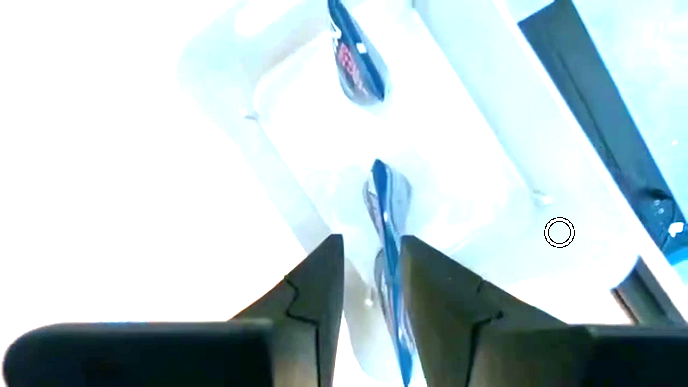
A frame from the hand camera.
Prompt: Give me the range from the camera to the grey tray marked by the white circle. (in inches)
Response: It's about 7.5 inches away.

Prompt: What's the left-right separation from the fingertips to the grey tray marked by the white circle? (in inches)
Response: I'd say 4.2 inches right.

